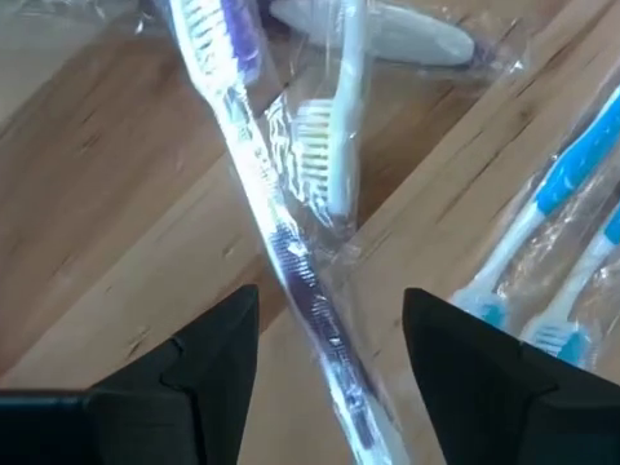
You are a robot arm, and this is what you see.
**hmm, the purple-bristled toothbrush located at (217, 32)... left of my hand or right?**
left

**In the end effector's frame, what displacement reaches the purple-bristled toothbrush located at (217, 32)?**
left: 2.6 cm / up: 6.6 cm / forward: 0.5 cm

